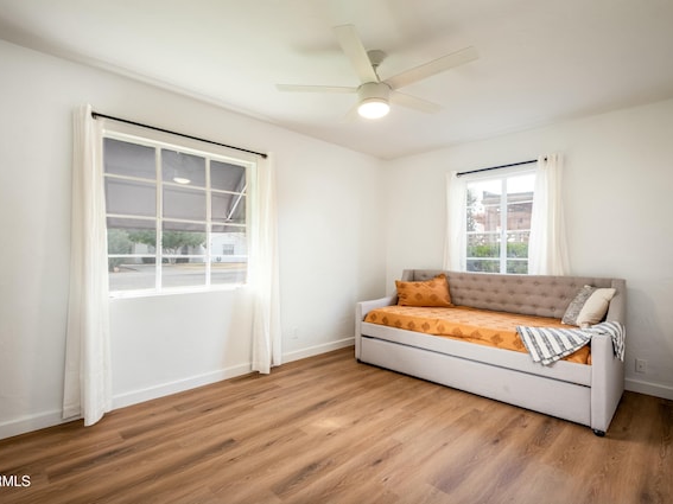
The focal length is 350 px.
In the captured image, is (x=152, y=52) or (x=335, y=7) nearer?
(x=335, y=7)

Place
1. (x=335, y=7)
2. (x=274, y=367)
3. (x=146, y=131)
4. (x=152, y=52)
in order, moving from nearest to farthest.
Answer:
1. (x=335, y=7)
2. (x=152, y=52)
3. (x=146, y=131)
4. (x=274, y=367)

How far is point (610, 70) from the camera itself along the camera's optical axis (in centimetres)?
259

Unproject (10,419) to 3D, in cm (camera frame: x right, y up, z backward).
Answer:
(-211, -108, -218)

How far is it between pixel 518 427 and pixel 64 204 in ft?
11.6

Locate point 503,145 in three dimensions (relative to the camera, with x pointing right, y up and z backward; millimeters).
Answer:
(1898, 1214, -4007)

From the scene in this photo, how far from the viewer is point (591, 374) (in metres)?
2.42

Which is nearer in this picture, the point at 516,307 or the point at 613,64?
the point at 613,64

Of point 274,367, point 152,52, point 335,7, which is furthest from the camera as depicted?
point 274,367

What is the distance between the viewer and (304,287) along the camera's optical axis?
4.00 metres

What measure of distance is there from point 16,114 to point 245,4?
1.68m

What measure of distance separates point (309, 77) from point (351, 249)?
2340 mm

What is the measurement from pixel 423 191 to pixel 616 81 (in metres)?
2.25

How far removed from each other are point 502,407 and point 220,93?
11.4 feet

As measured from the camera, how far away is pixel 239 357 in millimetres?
3365

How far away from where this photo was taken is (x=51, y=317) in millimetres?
2321

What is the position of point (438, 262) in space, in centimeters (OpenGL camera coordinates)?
(131, -14, -451)

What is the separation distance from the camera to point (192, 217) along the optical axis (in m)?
3.12

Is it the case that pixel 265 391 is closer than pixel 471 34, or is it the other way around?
pixel 471 34

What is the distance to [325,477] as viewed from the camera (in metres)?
1.87

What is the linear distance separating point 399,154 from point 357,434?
11.9ft

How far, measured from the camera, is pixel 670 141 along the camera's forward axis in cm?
307

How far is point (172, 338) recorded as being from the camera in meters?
2.91
